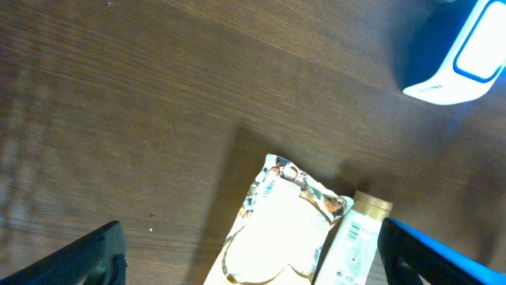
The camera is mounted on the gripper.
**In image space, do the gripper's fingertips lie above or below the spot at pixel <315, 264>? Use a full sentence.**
In the image, the gripper's fingertips are above the spot at pixel <315, 264>.

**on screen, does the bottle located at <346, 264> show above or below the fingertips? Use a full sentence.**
In the shot, the bottle located at <346, 264> is below the fingertips.

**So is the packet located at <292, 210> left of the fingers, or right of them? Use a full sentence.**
Relative to the end effector, the packet located at <292, 210> falls on the right.

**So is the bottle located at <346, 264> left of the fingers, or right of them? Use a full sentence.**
Relative to the end effector, the bottle located at <346, 264> falls on the right.

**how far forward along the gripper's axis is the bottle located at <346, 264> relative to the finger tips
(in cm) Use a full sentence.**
Looking down the gripper's axis, the fingertips are behind the bottle located at <346, 264> by 15.4 cm.

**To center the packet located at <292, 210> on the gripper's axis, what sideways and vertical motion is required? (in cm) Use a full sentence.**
The sideways and vertical offset from the gripper's axis to the packet located at <292, 210> is 4.7 cm right and 13.5 cm down.

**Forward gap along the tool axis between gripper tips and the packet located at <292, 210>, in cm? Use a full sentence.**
The packet located at <292, 210> lies ahead of the gripper tips, along the gripper axis, by 17.0 cm.

